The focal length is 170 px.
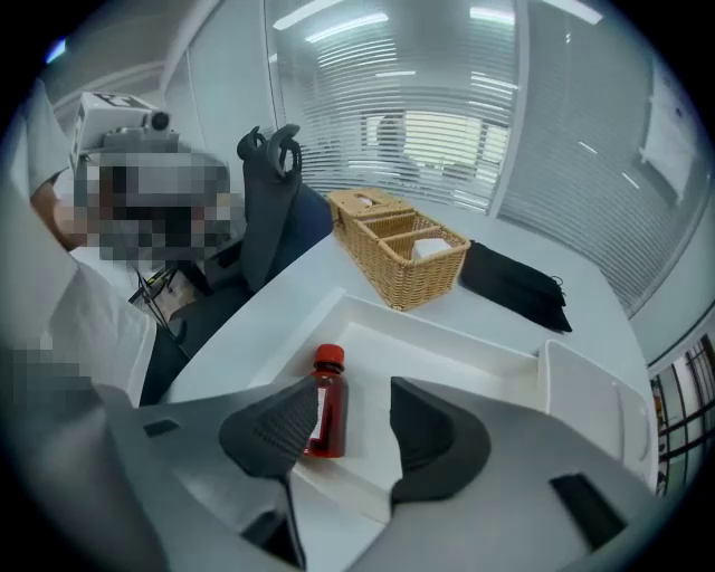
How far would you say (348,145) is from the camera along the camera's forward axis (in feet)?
1.977

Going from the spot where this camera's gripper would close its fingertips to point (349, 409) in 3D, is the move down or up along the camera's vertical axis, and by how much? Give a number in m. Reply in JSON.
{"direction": "down", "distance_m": 0.063}

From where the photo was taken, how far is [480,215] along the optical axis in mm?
522

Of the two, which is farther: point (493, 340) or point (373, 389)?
point (493, 340)

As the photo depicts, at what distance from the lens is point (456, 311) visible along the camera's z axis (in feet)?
0.772

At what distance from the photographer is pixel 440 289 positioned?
9.71 inches

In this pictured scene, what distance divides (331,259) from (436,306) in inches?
8.59

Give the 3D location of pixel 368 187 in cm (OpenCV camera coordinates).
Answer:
(4.8, -47.9, 70.0)

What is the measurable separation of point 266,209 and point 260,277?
0.209 meters

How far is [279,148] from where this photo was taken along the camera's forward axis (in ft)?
1.260

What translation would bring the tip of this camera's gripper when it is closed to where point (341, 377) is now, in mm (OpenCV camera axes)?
(-9, 29, 44)

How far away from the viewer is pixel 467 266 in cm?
29.5

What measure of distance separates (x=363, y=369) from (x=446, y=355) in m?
0.094

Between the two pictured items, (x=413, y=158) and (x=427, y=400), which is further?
(x=413, y=158)

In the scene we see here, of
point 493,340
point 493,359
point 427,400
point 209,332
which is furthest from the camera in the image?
point 209,332

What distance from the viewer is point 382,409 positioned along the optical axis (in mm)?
146

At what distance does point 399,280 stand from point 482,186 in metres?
0.609

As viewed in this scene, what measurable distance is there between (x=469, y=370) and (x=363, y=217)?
0.260 meters

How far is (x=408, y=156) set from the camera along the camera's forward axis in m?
0.537

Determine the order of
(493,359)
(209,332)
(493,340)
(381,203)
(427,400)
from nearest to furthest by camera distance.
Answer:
(427,400), (493,359), (493,340), (381,203), (209,332)

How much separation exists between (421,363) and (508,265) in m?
0.320

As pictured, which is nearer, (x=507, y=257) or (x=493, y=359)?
(x=493, y=359)

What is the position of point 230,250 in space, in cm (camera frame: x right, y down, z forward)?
(-54.9, -17.7, 62.0)

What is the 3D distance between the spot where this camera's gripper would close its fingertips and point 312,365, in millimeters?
83

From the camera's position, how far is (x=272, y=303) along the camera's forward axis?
26.5 centimetres

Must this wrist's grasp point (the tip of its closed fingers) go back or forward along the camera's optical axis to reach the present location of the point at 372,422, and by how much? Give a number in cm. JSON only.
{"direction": "forward", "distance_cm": 3.1}

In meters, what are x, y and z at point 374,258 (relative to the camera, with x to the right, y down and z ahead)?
(0.025, -0.048, 0.245)
